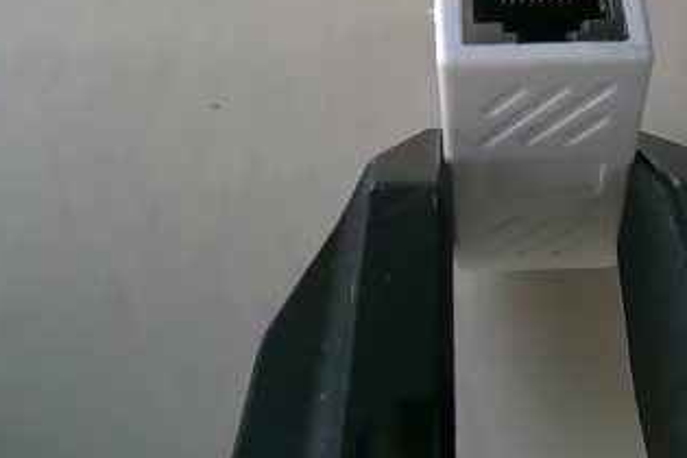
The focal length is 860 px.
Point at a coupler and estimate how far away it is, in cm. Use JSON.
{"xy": [539, 57], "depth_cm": 8.2}
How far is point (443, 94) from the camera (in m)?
0.085
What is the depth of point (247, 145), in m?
0.115
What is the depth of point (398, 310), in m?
0.067
